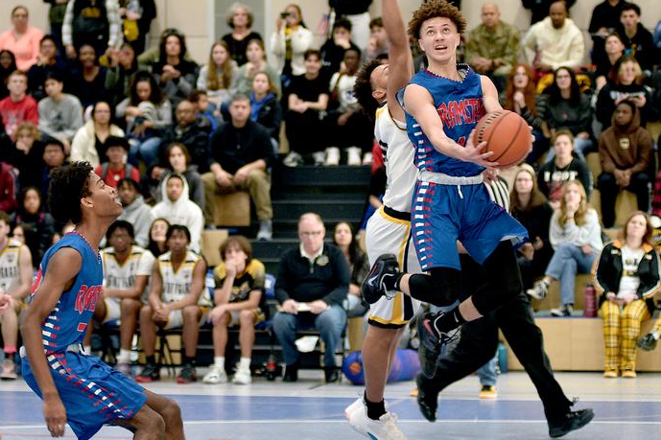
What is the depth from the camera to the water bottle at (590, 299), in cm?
1155.5
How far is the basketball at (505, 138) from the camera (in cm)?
557.4
